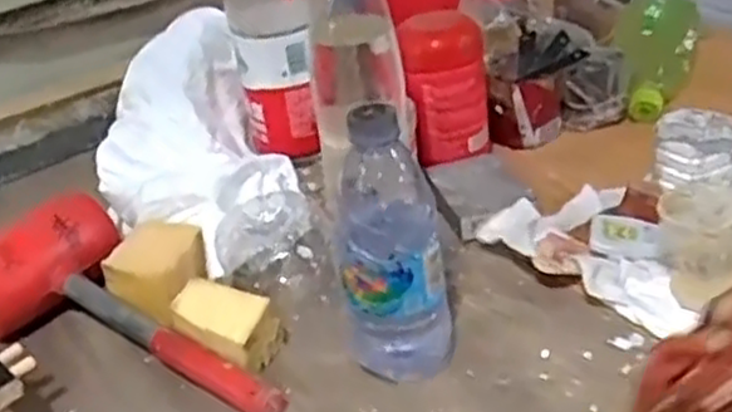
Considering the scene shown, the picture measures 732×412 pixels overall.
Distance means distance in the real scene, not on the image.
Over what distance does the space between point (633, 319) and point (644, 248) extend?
72mm

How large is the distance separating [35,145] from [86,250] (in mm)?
274

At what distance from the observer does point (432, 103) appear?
76.3cm

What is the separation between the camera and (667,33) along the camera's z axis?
914 mm

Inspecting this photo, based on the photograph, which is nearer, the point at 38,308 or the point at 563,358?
the point at 563,358

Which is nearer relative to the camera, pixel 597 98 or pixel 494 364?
pixel 494 364

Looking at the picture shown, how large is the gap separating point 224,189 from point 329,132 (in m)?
0.105

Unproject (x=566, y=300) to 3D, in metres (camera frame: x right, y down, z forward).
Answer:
(0.146, 0.069, 0.641)

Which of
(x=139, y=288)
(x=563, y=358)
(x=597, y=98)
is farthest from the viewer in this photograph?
(x=597, y=98)

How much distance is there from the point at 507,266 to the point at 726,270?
0.154m

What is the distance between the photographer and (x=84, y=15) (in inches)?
43.80

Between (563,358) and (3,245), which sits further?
(3,245)

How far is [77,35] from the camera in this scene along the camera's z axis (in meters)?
1.119

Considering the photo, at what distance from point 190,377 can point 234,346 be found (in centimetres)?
4.4

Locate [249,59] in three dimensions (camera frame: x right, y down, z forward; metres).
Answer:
(-0.102, -0.128, 0.756)

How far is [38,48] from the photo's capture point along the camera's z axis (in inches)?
43.59

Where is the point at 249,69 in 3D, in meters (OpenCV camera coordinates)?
(-0.103, -0.120, 0.759)

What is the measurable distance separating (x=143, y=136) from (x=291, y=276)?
235mm

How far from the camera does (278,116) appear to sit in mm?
773

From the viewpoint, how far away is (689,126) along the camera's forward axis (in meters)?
0.705

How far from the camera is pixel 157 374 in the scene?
62.0 cm

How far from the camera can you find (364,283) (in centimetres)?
55.0

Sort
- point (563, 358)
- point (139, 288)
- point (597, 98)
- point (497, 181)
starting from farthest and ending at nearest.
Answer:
point (597, 98) → point (497, 181) → point (139, 288) → point (563, 358)
